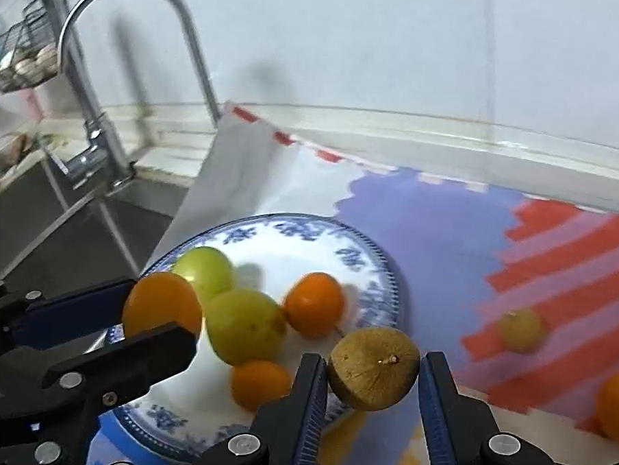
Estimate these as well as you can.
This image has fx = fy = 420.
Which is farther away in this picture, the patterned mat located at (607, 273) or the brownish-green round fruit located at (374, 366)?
the patterned mat
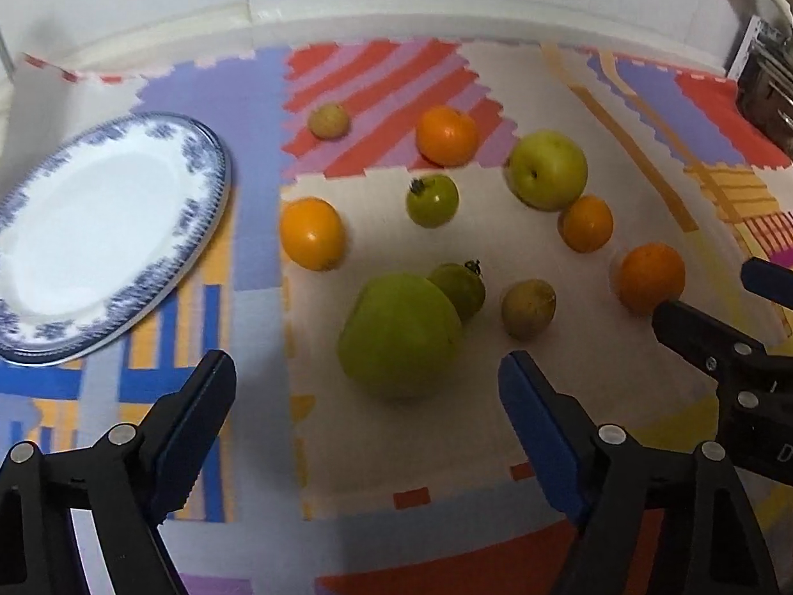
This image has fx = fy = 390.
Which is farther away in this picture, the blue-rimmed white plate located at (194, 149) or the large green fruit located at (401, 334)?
the blue-rimmed white plate
